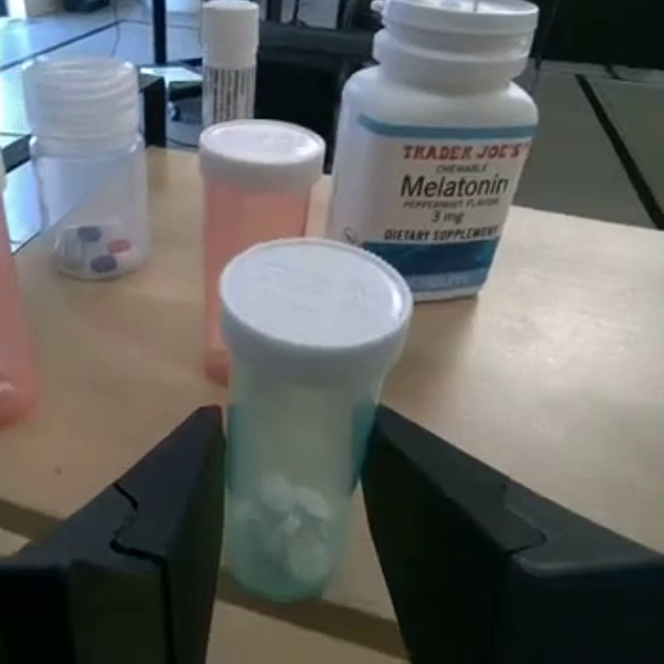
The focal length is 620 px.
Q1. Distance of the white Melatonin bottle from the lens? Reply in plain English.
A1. It's about 15.9 cm away.

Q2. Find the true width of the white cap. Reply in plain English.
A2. 2.6 cm wide.

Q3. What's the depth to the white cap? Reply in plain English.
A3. Its depth is about 8.6 cm.

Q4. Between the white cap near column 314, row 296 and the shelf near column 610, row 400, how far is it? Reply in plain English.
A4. About 11.8 cm, straight-line.

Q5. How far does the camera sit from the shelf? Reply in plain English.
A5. I'd say 16.2 cm.

